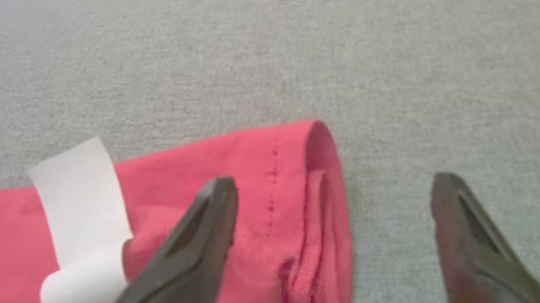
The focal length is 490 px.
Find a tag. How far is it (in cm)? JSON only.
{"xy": [82, 232], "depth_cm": 14.4}
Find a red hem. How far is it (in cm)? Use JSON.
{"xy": [296, 221], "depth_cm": 15.5}
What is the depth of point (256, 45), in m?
0.252
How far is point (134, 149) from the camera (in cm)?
21.1
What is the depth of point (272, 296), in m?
0.133
